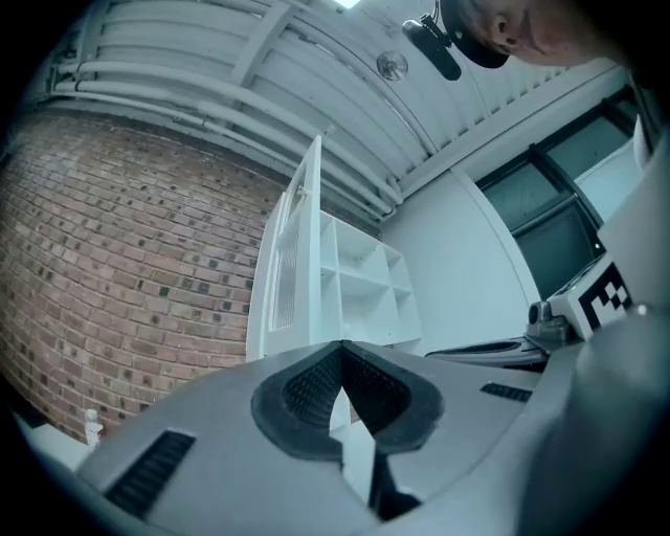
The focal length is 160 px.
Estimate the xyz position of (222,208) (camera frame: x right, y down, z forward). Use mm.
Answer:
(-626, -312, 723)

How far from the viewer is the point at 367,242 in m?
1.02

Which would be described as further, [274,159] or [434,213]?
[434,213]

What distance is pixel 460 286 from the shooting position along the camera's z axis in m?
1.05

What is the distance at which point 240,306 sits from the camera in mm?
625

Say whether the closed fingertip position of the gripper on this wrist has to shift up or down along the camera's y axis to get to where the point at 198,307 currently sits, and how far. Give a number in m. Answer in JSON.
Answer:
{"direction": "down", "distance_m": 0.113}

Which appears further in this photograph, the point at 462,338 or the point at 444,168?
the point at 444,168

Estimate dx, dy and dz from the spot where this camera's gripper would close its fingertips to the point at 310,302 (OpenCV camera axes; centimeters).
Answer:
(-4.2, -0.9, 8.2)

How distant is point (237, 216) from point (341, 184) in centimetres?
92.1

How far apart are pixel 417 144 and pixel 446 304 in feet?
5.07

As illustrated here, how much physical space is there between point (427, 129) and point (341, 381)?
191.8 cm

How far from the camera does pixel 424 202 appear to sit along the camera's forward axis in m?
1.46

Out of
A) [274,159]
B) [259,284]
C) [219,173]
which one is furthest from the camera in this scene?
[274,159]

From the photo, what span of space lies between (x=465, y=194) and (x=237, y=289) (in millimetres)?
1845

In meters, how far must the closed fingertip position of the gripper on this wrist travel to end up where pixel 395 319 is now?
0.81

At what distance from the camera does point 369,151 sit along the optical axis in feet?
4.43

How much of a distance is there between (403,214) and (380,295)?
3.780ft

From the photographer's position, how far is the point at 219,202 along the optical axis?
0.72 m

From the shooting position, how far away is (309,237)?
0.24 m

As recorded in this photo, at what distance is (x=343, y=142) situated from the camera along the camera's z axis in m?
1.26

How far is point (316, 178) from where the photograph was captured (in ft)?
1.04

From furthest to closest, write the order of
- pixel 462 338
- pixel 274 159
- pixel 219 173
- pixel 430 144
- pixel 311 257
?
pixel 430 144
pixel 274 159
pixel 462 338
pixel 219 173
pixel 311 257

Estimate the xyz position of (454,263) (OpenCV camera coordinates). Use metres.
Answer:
(0.956, -0.023, 1.120)

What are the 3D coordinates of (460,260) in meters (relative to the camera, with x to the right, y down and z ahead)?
(0.987, -0.048, 1.091)

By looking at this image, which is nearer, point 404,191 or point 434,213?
point 434,213

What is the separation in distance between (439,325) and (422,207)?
1141mm

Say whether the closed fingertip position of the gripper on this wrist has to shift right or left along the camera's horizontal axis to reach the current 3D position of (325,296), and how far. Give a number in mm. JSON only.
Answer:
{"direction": "left", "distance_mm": 62}
